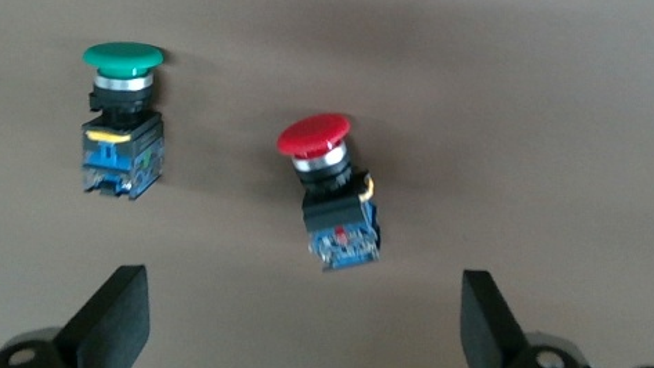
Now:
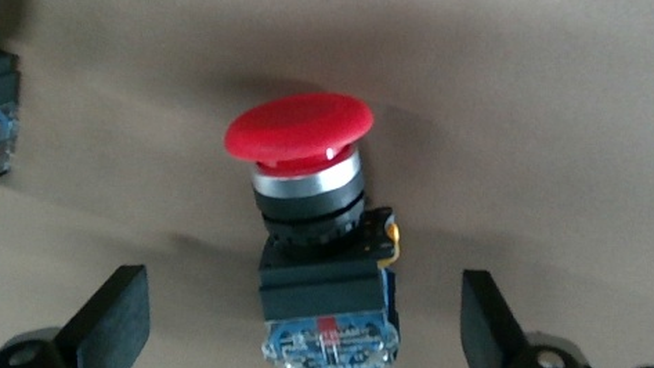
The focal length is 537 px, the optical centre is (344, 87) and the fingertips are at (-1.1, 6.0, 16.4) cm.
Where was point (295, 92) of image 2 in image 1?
[309, 114]
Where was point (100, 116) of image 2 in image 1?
[207, 140]
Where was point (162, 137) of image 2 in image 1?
[242, 146]
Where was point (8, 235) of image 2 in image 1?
[166, 209]
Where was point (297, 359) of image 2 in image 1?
[327, 252]
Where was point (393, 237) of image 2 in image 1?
[369, 184]
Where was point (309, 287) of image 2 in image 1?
[328, 213]
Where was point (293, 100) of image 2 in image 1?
[308, 120]
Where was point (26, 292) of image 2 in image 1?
[180, 239]
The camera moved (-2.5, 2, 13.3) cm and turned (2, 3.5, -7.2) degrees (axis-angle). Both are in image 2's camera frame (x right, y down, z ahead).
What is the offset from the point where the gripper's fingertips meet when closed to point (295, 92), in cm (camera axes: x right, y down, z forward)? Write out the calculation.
Same point in image 1: (309, 114)
Lens distortion: small
Corrected for the turn = (309, 114) rotated by (-2, -3.5, 7.2) degrees = (272, 126)
Shift in y = 126 − 92 = 34 px
Pixels from centre = 126 − 87 = 39 px
Depth = (focal length × move down − pixels from centre × move ahead) / shift = (537 × 2 − 39 × 13.3) / 34 = (1074 − 518.7) / 34 = 555.3 / 34 = 16.3 cm
Right of the camera = (x − centre x) × depth / focal length = (295 − 344) × 16.3 / 537 = -1.5 cm
Down from the camera = (y − centre y) × depth / focal length = (92 − 87) × 16.3 / 537 = 0.2 cm
Offset = (right, down, depth) − fingertips = (-1.5, 0.2, 16.3) − (-1.1, 6.0, 16.4) = (-0.4, -5.8, -0.1) cm
Between the fingers? no
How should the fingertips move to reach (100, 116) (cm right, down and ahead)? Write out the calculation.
Same point in image 1: (207, 140)
Lens distortion: small
Corrected for the turn = (207, 140) rotated by (-2, -3.5, 7.2) degrees = (164, 140)
Shift in x = 164 − 100 = 64 px
Pixels from centre = 164 − 344 = -180 px
Depth = (focal length × move right − pixels from centre × move ahead) / shift = (537 × (-2.5) − (-180) × 13.3) / 64 = (-1342.5 − (-2394)) / 64 = 1051.5 / 64 = 16.4 cm
Right of the camera = (x − centre x) × depth / focal length = (100 − 344) × 16.4 / 537 = -7.5 cm
Down from the camera = (y − centre y) × depth / focal length = (116 − 87) × 16.4 / 537 = 0.9 cm
Offset = (right, down, depth) − fingertips = (-7.5, 0.9, 16.4) − (-1.1, 6.0, 16.4) = (-6.4, -5.1, 0.0) cm
Between the fingers? no
